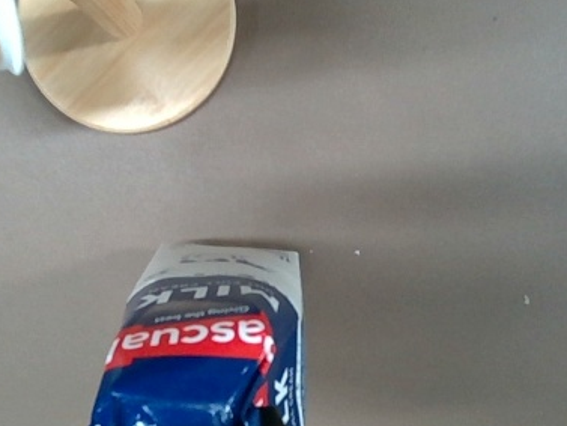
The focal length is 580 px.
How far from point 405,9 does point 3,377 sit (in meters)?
0.330

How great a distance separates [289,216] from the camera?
349 millimetres

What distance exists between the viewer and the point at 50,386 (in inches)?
13.94

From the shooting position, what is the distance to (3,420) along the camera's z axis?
0.355 m

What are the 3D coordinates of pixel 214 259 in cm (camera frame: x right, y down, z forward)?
(-2.9, 2.0, 24.4)

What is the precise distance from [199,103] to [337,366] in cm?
17.8

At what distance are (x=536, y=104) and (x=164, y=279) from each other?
24.9 cm

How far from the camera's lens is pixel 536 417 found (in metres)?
0.365

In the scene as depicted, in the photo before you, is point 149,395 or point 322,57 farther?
point 322,57

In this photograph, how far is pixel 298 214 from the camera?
35.0cm

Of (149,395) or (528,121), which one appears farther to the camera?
(528,121)

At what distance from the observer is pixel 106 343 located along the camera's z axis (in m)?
0.353

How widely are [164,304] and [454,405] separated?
249mm

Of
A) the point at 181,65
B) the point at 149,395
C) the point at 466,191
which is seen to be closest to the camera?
the point at 149,395

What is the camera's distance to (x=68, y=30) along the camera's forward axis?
32.5 centimetres

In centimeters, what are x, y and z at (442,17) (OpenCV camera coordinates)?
(8.9, -11.0, 34.2)

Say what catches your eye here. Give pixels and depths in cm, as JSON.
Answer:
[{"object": "milk", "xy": [208, 352], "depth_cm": 14.9}]

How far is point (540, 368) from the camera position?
1.189ft
